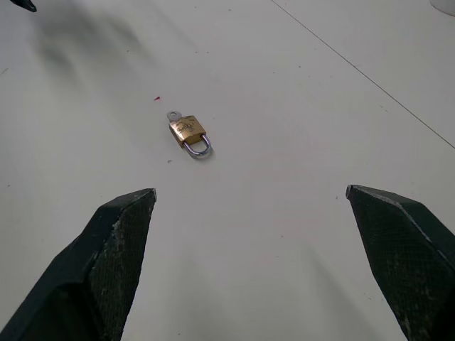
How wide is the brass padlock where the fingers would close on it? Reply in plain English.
A gripper closing on the brass padlock needs an opening of about 24 mm.
